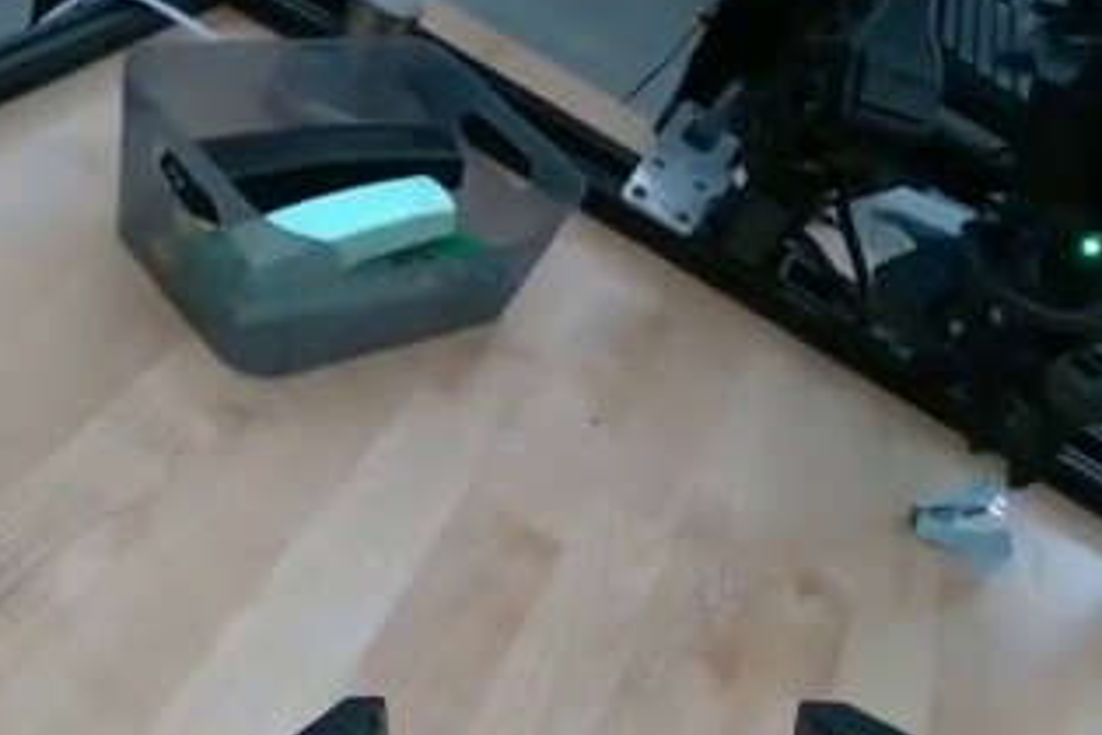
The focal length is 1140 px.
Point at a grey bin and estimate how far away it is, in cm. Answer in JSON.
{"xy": [309, 313], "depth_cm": 49.4}
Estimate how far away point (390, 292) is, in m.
0.521
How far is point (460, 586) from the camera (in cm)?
46.2
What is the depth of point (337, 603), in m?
0.433
